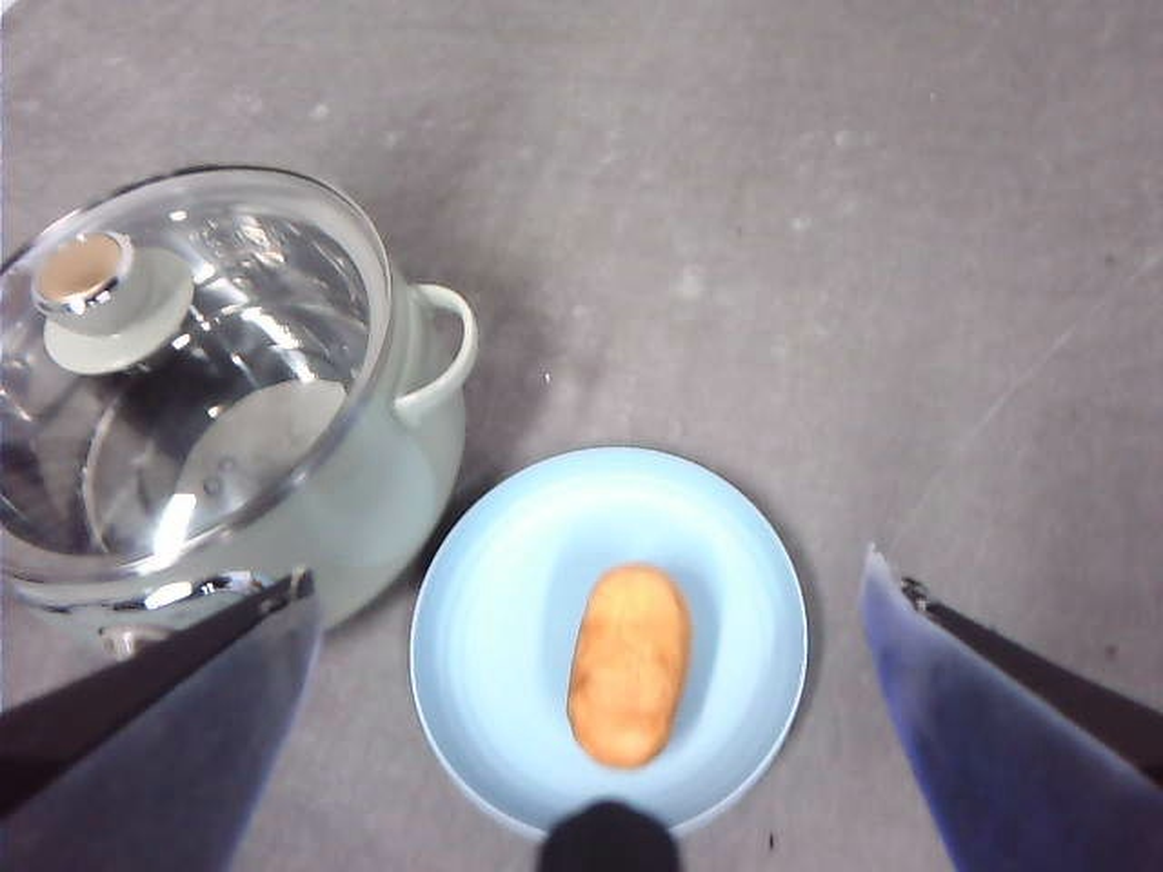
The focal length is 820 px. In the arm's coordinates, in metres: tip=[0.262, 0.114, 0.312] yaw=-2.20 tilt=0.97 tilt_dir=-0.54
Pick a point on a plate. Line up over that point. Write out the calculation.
Plate: pixel (491, 618)
Going straight down, the gripper lands at: (668, 849)
Error right in the picture ≈ -0.091 m
Error up in the picture ≈ 0.111 m
Picture right, in the arm's axes = (cos(yaw), sin(yaw)) = (cos(-2.20), sin(-2.20)) = (-0.589, -0.808)
Picture up, in the arm's axes = (-sin(yaw), cos(yaw)) = (0.808, -0.589)
Move = error right × picture right + error up × picture up = -0.091 × (-0.589, -0.808) + 0.111 × (0.808, -0.589) = (0.143, 0.008) m
Target = tip + move = (0.262, 0.114) + (0.143, 0.008) = (0.405, 0.122) m
Length of the move = √(0.143² + 0.008²) = 0.143 m
Already lined up (within 0.02 m)? 0.143 ≥ 0.02, so no
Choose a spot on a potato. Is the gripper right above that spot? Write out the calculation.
Potato: pixel (629, 662)
Going straight down, the gripper lands at: (668, 849)
Error right in the picture ≈ -0.012 m
Error up in the picture ≈ 0.068 m
Picture right, in the arm's axes = (cos(yaw), sin(yaw)) = (cos(-2.20), sin(-2.20)) = (-0.589, -0.808)
Picture up, in the arm's axes = (-sin(yaw), cos(yaw)) = (0.808, -0.589)
Move = error right × picture right + error up × picture up = -0.012 × (-0.589, -0.808) + 0.068 × (0.808, -0.589) = (0.062, -0.030) m
Target = tip + move = (0.262, 0.114) + (0.062, -0.030) = (0.324, 0.084) m
Length of the move = √(0.062² + (-0.030)²) = 0.069 m
Lined up (within 0.02 m)? 0.069 ≥ 0.02, so no
